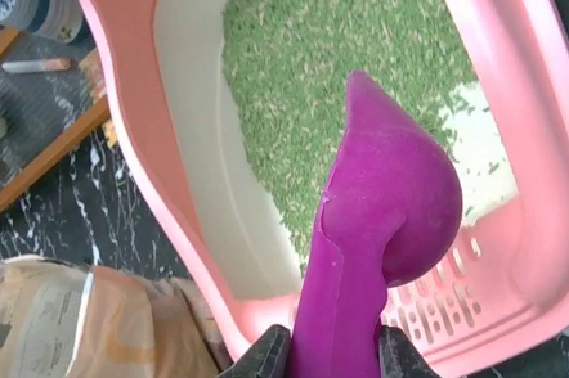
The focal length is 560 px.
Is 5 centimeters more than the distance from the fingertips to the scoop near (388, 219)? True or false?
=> true
